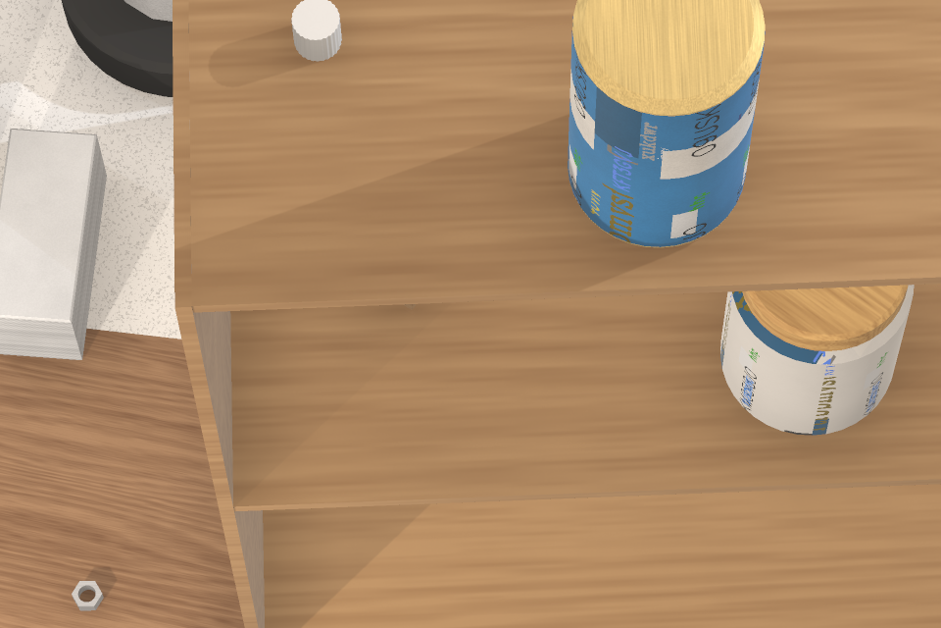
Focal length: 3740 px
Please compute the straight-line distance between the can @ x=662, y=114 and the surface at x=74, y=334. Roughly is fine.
0.6 m
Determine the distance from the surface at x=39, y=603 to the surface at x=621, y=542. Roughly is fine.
0.3 m
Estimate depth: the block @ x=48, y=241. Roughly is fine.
1.8 m
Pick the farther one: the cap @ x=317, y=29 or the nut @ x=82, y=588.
the nut
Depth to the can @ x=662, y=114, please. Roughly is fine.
1.3 m
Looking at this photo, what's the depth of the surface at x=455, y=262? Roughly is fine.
1.4 m
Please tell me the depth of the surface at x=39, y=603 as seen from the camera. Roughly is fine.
1.8 m
